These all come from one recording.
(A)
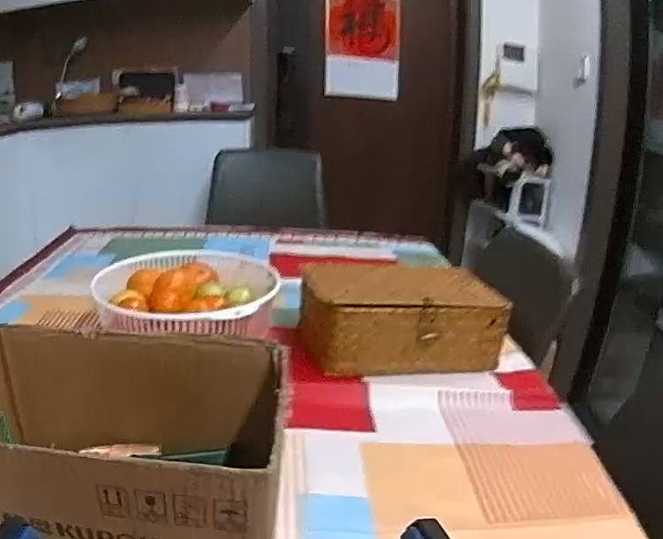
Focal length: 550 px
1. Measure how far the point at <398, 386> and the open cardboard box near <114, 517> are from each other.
0.42 m
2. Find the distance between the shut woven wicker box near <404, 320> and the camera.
0.66 m
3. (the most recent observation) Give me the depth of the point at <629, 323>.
1.80 m
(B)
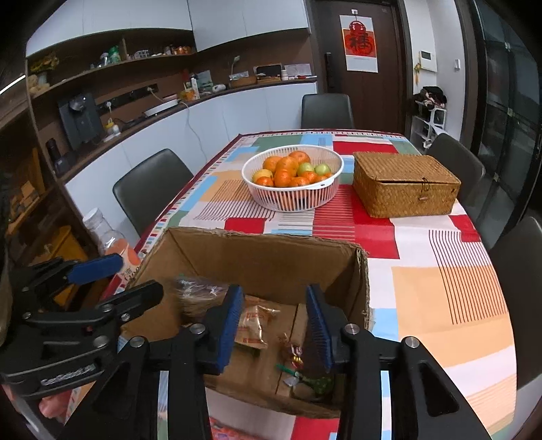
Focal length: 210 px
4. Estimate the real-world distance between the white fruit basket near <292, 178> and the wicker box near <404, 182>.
0.24 m
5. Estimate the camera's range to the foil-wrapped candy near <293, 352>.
0.24 m
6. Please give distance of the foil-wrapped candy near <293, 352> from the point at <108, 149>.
1.12 m
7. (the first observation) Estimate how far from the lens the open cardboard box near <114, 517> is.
0.26 m
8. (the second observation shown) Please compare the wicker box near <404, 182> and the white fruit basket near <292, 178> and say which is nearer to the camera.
the wicker box
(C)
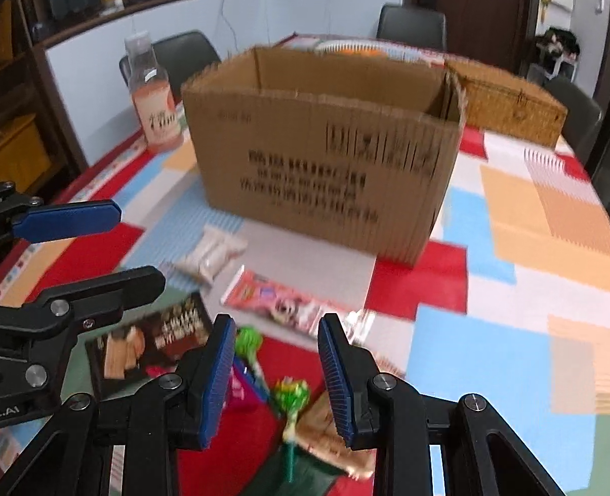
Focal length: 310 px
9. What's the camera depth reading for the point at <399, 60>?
0.27 m
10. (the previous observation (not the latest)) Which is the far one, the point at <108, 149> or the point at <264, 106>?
the point at <264, 106>
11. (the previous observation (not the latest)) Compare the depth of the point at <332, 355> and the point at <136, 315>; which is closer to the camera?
the point at <332, 355>
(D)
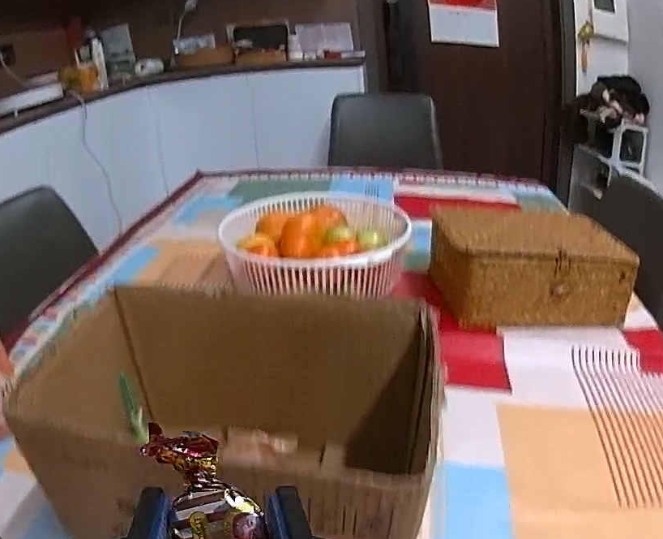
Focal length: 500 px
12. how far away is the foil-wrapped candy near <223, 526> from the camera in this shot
0.09 m
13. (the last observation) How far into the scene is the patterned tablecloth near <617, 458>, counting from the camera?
0.38 m
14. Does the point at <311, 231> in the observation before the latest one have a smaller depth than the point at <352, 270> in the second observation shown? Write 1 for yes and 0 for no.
0
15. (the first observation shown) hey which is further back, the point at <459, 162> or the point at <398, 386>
the point at <459, 162>
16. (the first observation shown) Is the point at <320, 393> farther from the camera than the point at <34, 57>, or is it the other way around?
the point at <34, 57>
